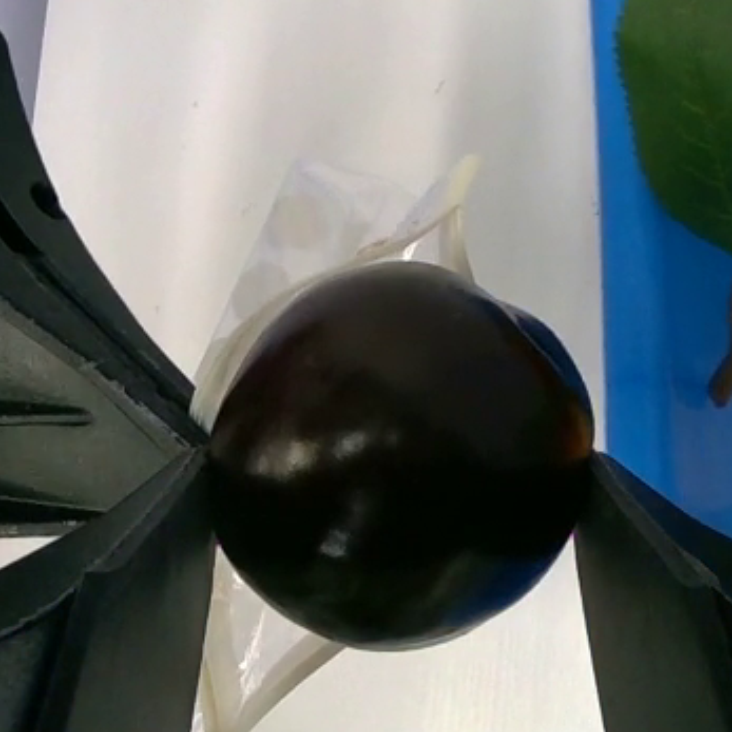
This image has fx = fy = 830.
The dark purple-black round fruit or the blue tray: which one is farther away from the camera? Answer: blue tray
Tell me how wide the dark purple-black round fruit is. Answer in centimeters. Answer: 5.8
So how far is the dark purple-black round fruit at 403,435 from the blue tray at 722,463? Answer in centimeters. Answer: 14.2
